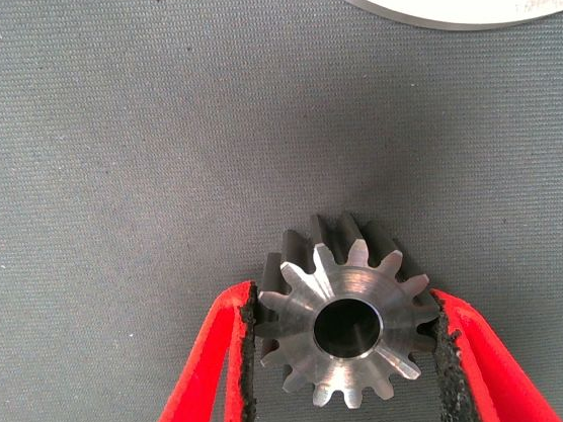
(1) Depth-wise, which is further back, the point at (71,23) or the point at (192,380)?
Solution: For the point at (71,23) versus the point at (192,380), the deeper object is the point at (71,23).
(2) How far is the point at (57,224) from where the picture was taken (millimetres)?
Solution: The distance from the camera to the point at (57,224) is 106 mm.
(3) At what distance from the camera does the point at (291,229) appear (millimetres)?
Solution: Measured from the camera, the point at (291,229) is 105 mm away.
(4) How far is the point at (207,77) to the point at (57,224) (millimetres)?
Solution: The direct distance between the point at (207,77) and the point at (57,224) works out to 55 mm.
(5) For this image, determine the depth of the point at (253,330). Use millimetres.
Solution: From where the picture was taken, the point at (253,330) is about 87 mm away.
